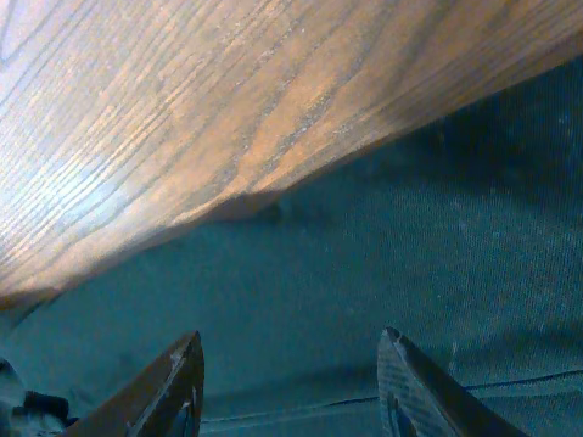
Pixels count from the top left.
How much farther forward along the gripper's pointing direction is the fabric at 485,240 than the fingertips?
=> approximately 7.7 cm
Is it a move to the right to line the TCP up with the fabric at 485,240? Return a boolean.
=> true
